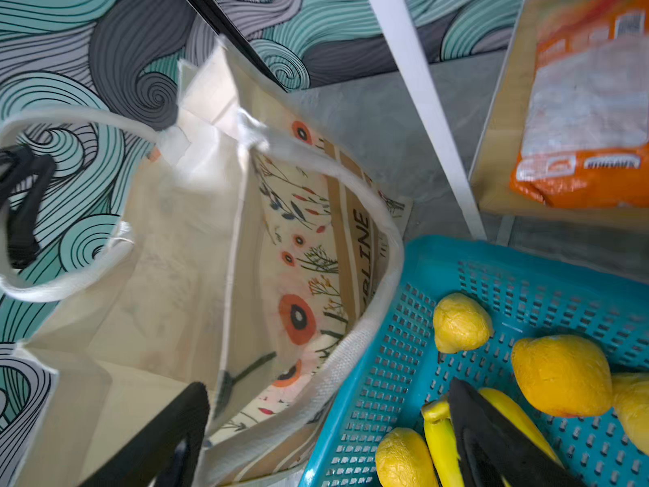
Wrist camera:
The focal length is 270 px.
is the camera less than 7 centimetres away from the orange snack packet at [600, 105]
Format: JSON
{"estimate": false}
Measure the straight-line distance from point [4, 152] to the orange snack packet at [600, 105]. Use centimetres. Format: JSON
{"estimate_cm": 41.5}
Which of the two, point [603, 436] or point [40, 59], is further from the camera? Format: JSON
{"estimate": "point [40, 59]"}
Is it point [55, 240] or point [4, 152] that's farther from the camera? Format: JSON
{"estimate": "point [55, 240]"}
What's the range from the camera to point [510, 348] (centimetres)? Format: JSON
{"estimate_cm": 28.2}
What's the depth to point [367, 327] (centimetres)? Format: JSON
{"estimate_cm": 19.0}
